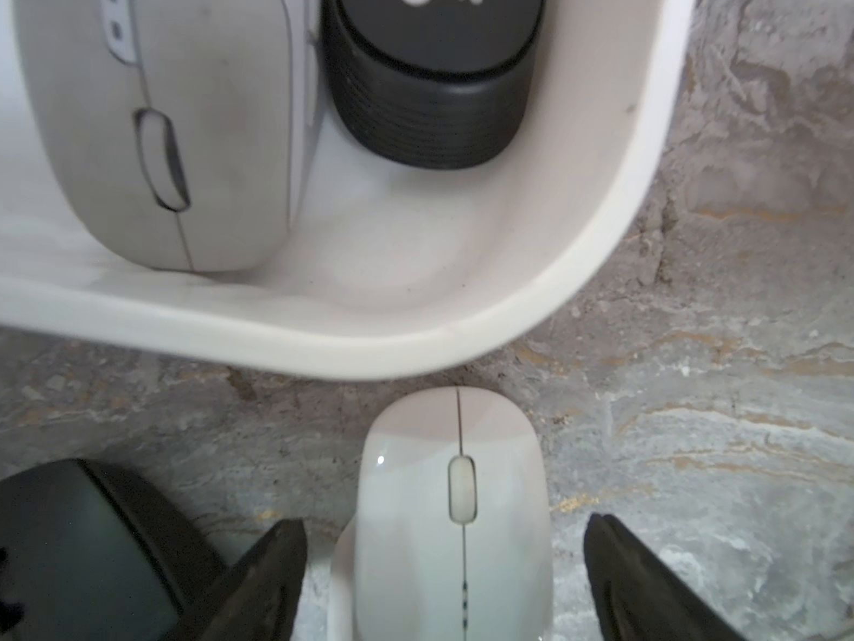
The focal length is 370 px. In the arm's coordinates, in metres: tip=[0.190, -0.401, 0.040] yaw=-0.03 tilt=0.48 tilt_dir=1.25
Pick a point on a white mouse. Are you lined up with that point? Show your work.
White mouse: pixel (441, 551)
Where the gripper would land: (446, 529)
Error right in the picture ≈ -0.003 m
Error up in the picture ≈ 0.000 m
Picture right, in the arm's axes = (cos(yaw), sin(yaw)) = (cos(-0.03), sin(-0.03)) = (1.000, -0.030)
Picture up, in the arm's axes = (-sin(yaw), cos(yaw)) = (0.030, 1.000)
Move = error right · picture right + error up · picture up = -0.003 · (1.000, -0.030) + 0.000 · (0.030, 1.000) = (-0.003, 0.000) m
Goal = tip + move = (0.190, -0.401) + (-0.003, 0.000) = (0.187, -0.401) m
Length of the move = √((-0.003)² + 0.000²) = 0.003 m
Lined up (within 0.02 m)? 0.003 < 0.02, so yes
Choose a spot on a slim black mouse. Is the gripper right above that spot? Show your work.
Slim black mouse: pixel (69, 556)
Where the gripper would land: (446, 529)
Error right in the picture ≈ -0.095 m
Error up in the picture ≈ -0.005 m
Picture right, in the arm's axes = (cos(yaw), sin(yaw)) = (cos(-0.03), sin(-0.03)) = (1.000, -0.030)
Picture up, in the arm's axes = (-sin(yaw), cos(yaw)) = (0.030, 1.000)
Move = error right · picture right + error up · picture up = -0.095 · (1.000, -0.030) + (-0.005) · (0.030, 1.000) = (-0.095, -0.002) m
Goal = tip + move = (0.190, -0.401) + (-0.095, -0.002) = (0.095, -0.403) m
Length of the move = √((-0.095)² + (-0.002)²) = 0.095 m
Lined up (within 0.02 m)? 0.095 ≥ 0.02, so no
